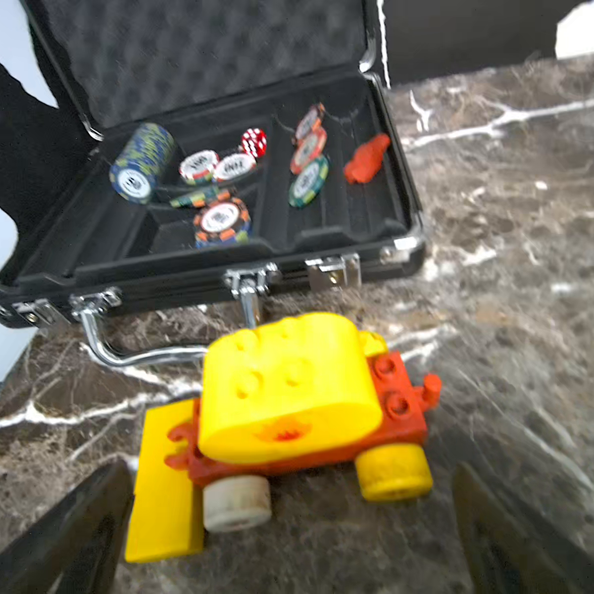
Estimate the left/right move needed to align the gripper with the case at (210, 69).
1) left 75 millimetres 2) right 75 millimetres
1) left 75 millimetres
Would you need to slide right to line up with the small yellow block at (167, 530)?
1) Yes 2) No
2) No
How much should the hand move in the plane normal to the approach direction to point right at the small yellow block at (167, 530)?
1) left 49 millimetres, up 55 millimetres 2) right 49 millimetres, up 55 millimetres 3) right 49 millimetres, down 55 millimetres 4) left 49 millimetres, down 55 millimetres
4) left 49 millimetres, down 55 millimetres
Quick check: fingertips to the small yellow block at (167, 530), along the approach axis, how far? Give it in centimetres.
1.6 centimetres
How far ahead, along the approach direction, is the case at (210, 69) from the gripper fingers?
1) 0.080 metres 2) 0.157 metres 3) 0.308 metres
3) 0.308 metres
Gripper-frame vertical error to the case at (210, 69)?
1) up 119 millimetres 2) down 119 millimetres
1) up 119 millimetres
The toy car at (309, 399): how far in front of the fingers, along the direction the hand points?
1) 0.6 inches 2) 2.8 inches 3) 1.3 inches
1) 0.6 inches
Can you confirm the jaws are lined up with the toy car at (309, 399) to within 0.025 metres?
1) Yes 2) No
1) Yes
